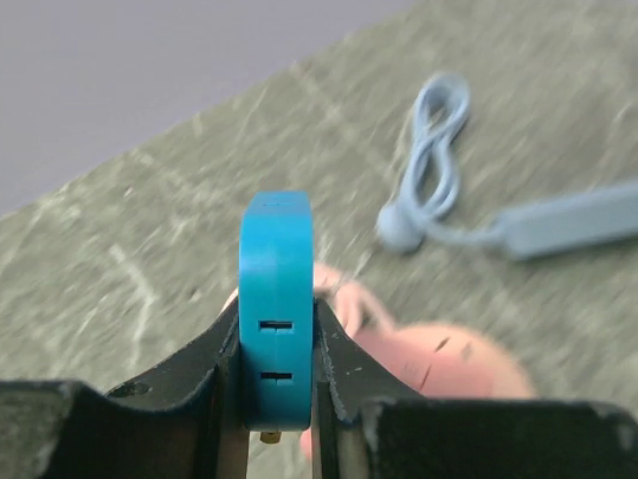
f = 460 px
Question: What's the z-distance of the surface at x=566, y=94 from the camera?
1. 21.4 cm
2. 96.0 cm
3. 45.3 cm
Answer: 3

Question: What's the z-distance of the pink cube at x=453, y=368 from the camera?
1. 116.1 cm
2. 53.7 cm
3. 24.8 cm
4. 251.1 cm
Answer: 3

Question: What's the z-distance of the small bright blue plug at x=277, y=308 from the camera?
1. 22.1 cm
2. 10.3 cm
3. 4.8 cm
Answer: 2

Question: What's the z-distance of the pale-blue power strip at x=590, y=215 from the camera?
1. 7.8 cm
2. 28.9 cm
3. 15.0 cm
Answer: 2

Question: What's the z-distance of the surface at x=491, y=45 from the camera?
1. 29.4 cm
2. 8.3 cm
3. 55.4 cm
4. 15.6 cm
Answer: 3

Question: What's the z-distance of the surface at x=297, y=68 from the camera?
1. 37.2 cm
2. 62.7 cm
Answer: 2

